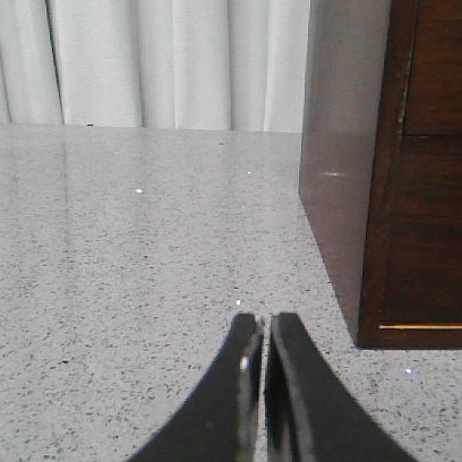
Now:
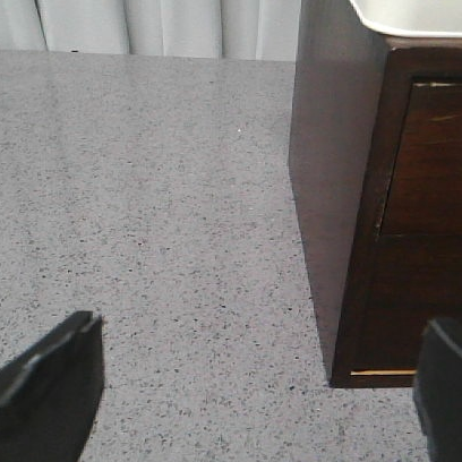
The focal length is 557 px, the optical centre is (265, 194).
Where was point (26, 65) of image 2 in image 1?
[42, 132]
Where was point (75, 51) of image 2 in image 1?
[90, 125]
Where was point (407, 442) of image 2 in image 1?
[450, 393]
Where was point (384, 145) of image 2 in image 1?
[402, 20]
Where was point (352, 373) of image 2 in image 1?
[381, 326]
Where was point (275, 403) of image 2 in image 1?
hidden
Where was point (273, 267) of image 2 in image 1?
[288, 261]
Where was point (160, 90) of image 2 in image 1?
[170, 148]
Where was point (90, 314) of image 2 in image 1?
on the gripper
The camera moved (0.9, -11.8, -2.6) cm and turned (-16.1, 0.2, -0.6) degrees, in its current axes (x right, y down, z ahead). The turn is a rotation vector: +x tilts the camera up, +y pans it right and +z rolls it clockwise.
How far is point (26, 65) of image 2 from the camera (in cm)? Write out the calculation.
Same point in image 1: (42, 132)
Lens distortion: small
Without the rotation = (42, 132) rotated by (16.1, -0.2, 0.6) degrees = (24, -39)
Disparity in y = -39 − 65 = -104 px
Pixels from centre = -39 − 194 = -233 px
Depth = (focal length × move down − pixels from centre × move ahead) ÷ disparity = (557 × (-11.8) − (-233) × (-2.6)) ÷ (-104) = (-6572.6 − 605.8) ÷ (-104) = -7178.4 ÷ (-104) = 69.0 cm
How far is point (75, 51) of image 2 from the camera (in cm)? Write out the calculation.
Same point in image 1: (90, 125)
Lens distortion: small
Without the rotation = (90, 125) rotated by (16.1, -0.2, 0.6) degrees = (75, -47)
Disparity in y = -47 − 51 = -98 px
Pixels from centre = -47 − 194 = -241 px
Depth = (focal length × move down − pixels from centre × move ahead) ÷ disparity = (557 × (-11.8) − (-241) × (-2.6)) ÷ (-98) = (-6572.6 − 626.6) ÷ (-98) = -7199.2 ÷ (-98) = 73.5 cm
